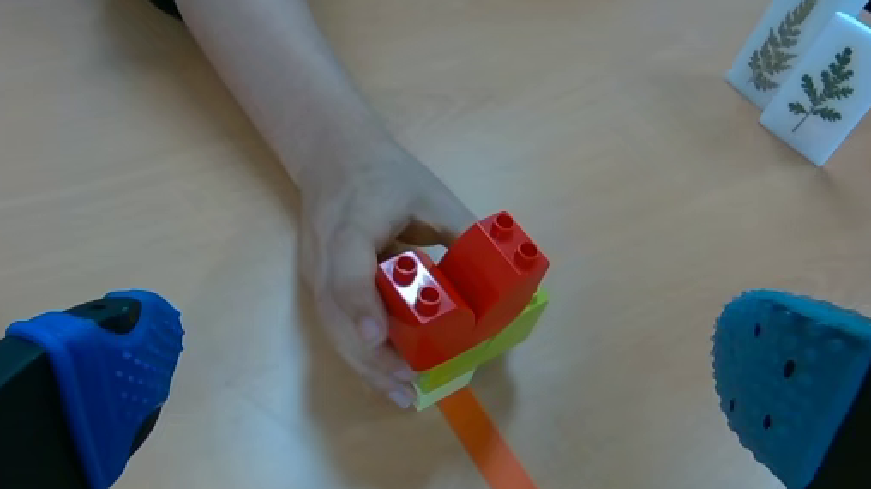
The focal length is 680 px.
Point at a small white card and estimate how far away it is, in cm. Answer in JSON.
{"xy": [852, 60], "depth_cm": 44.2}
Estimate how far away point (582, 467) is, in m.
0.33
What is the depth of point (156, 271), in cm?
36.2
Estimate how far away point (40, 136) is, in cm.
41.0
